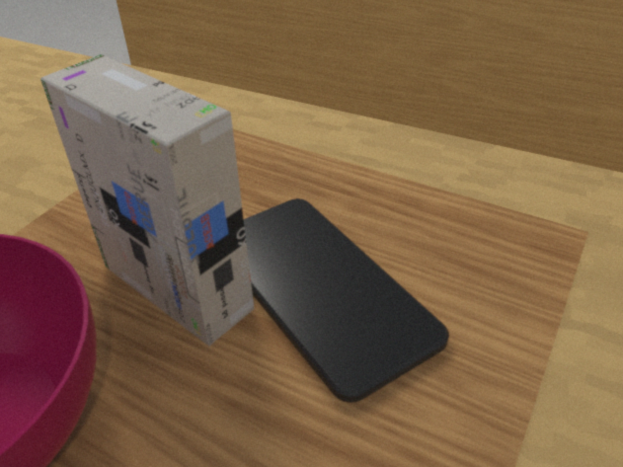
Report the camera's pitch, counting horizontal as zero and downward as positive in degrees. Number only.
41
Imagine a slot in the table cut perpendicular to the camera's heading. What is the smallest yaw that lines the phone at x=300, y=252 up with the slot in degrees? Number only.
56
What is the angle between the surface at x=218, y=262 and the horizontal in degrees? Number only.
90
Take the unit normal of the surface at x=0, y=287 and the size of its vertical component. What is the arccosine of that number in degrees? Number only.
66
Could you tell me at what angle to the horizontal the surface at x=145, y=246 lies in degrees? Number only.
90
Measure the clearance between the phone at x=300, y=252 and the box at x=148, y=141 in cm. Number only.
0.4
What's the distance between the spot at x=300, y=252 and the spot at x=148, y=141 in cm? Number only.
13.3
